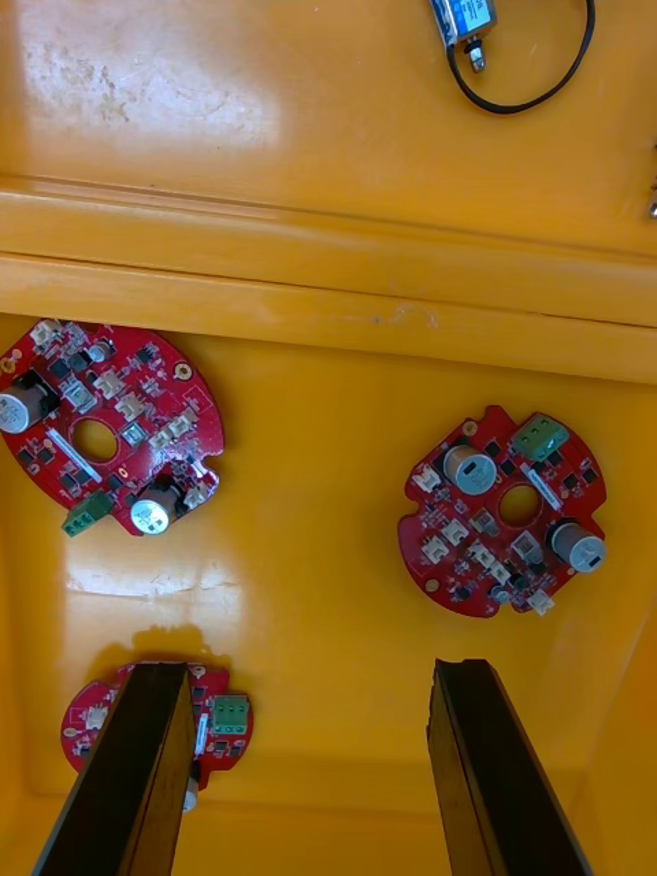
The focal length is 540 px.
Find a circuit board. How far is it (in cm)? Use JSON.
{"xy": [459, 552], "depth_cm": 22.4}
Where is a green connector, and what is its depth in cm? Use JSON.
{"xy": [92, 509], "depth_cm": 21.5}
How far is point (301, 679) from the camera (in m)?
0.264
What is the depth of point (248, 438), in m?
0.220
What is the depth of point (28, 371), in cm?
20.0
